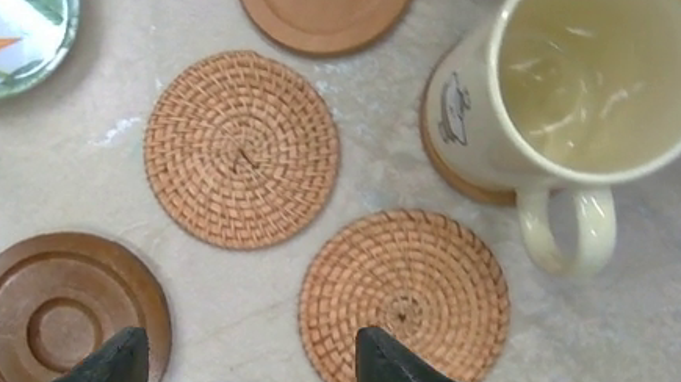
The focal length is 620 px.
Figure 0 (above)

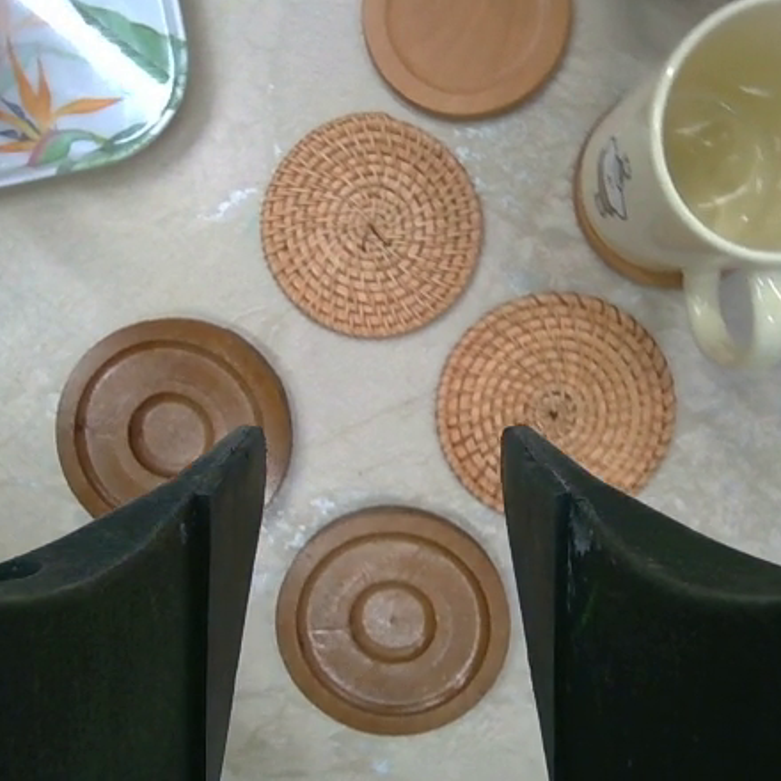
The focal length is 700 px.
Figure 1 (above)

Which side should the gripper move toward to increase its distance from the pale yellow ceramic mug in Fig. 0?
Left.
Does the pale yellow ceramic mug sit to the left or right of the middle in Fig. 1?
Right.
